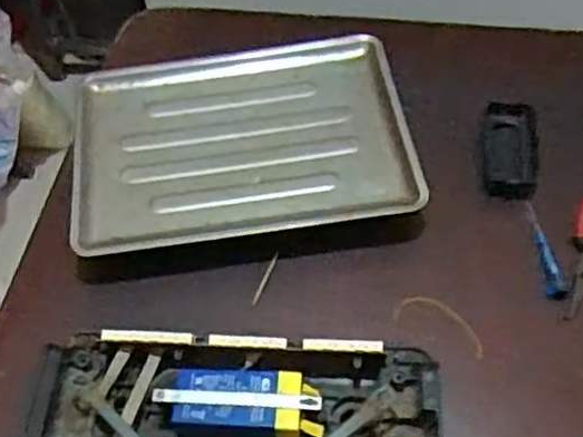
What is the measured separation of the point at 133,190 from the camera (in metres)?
0.744

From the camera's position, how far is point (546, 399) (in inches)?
25.64

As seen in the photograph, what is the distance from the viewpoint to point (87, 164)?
2.492 feet

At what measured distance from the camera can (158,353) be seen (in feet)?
2.102

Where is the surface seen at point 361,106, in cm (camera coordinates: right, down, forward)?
(7.5, -12.1, 81.2)

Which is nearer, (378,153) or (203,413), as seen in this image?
(203,413)

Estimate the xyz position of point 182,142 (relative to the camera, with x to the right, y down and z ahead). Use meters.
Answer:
(-0.117, -0.082, 0.799)

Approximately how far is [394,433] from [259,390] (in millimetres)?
115

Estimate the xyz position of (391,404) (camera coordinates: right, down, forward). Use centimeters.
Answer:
(7.8, 14.5, 58.9)

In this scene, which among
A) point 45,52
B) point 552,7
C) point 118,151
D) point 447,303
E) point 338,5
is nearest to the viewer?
point 447,303

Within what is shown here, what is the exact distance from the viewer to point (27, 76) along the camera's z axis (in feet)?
5.323

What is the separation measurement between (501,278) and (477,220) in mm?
75

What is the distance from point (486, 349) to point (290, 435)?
19.2 cm

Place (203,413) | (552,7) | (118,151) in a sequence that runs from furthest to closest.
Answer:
(552,7) > (118,151) > (203,413)

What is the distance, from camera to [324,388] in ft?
2.123

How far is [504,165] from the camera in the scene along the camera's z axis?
0.788m

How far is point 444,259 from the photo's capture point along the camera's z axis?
74.1cm

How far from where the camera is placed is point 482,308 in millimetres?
693

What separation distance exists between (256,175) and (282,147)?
0.045 metres

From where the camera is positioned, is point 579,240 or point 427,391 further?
point 579,240

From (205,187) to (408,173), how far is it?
0.203m

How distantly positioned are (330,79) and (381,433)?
15.82 inches
